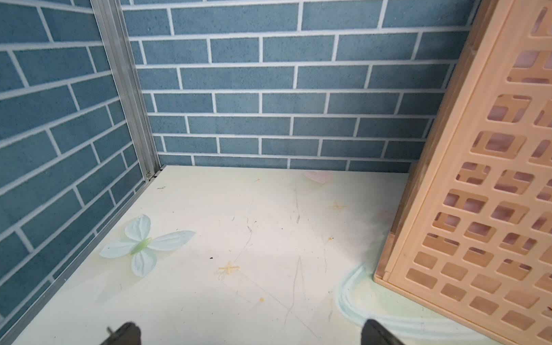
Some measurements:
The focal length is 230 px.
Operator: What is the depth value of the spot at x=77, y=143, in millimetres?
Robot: Its depth is about 316 millimetres.
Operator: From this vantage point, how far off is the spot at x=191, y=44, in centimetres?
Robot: Around 41.3 centimetres.
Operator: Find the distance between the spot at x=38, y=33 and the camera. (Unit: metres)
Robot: Around 0.259 metres.
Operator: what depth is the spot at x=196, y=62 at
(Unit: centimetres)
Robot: Depth: 42.6 centimetres.
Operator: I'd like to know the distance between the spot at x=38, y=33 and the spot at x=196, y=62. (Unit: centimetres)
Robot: They're about 21.9 centimetres apart.
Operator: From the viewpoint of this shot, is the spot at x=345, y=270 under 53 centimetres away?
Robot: yep
